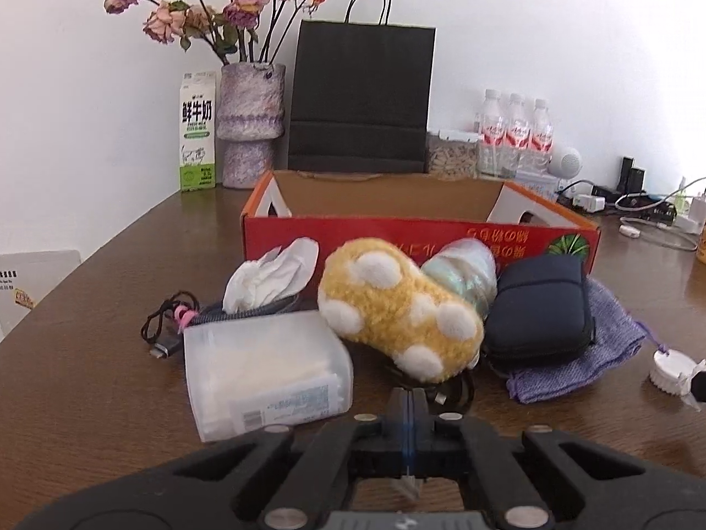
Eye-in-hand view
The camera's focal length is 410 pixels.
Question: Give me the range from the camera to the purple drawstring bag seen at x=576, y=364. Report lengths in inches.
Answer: about 9.6in

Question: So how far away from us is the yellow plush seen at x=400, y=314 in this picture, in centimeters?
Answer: about 22.3cm

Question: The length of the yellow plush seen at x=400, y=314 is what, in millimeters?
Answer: about 102mm

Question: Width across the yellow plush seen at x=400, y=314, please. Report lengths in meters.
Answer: about 0.052m

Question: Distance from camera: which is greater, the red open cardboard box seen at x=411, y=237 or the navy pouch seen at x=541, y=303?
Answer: the red open cardboard box

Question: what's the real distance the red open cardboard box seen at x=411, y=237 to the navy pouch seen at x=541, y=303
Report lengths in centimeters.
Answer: about 11.8cm

